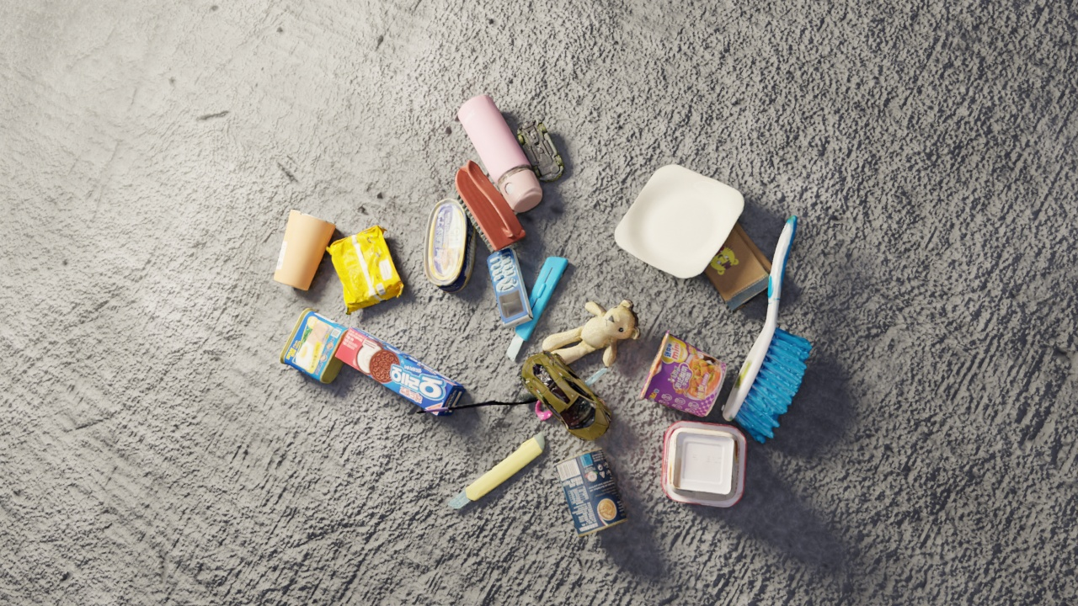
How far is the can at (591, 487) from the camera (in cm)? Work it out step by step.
Edges: (579, 454), (603, 529)
Actual span across the line of sight ≈ 11.3 cm
Span in pixels = √((603 - 579)² + (529 - 454)²) = 79 px
Focal length ≈ 770 px
Distance = focal length · actual span / span in pixels = 770 · 11.3 / 79 = 110.1 cm
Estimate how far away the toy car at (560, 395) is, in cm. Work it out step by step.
Edges: (528, 357), (603, 434)
Actual span across the line of sight ≈ 16.0 cm
Span in pixels = √((603 - 528)² + (434 - 357)²) = 107 px
Distance = focal length · actual span / span in pixels = 770 · 16.0 / 107 = 115.1 cm
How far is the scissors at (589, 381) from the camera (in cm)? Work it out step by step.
Edges: (535, 411), (608, 371)
Actual span across the line of sight ≈ 12.7 cm
Span in pixels = √((608 - 535)² + (411 - 371)²) = 83 px
Distance = focal length · actual span / span in pixels = 770 · 12.7 / 83 = 117.8 cm
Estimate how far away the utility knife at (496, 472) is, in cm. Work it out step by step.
Edges: (452, 508), (545, 437)
Actual span across the line of sight ≈ 17.9 cm
Span in pixels = √((545 - 452)² + (508 - 437)²) = 117 px
Distance = focal length · actual span / span in pixels = 770 · 17.9 / 117 = 117.8 cm
